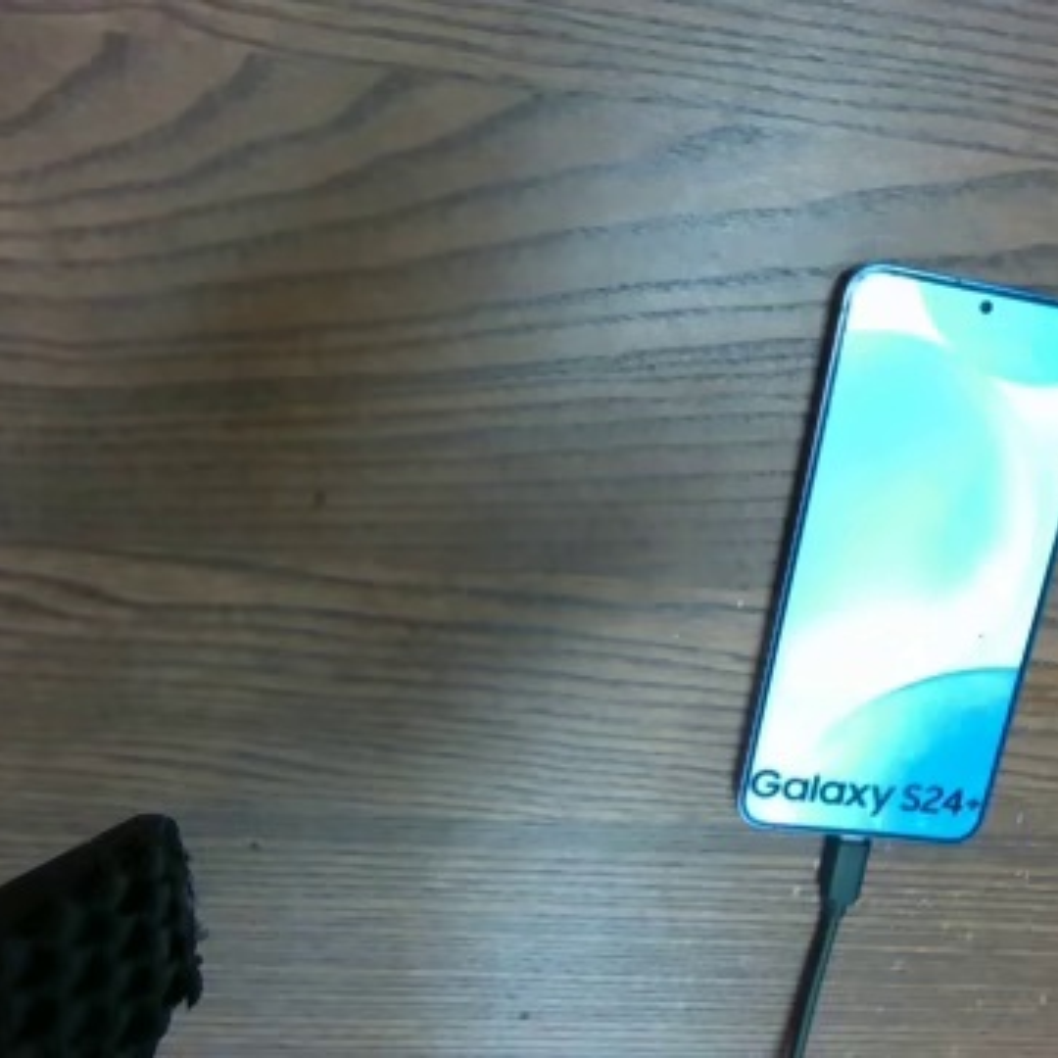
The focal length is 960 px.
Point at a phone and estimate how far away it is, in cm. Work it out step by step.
Location: (965, 362)
Endpoints: (866, 837), (983, 285)
Span in the image = sqrt((983 - 866)**2 + (837 - 285)**2) = 564 px
Physical span ~ 15.7 cm
Depth = focal length * physical span / span in the image = 960 * 15.7 / 564 = 26.7 cm
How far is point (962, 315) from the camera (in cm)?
24.4
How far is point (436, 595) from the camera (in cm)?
25.3
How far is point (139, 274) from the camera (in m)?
0.225
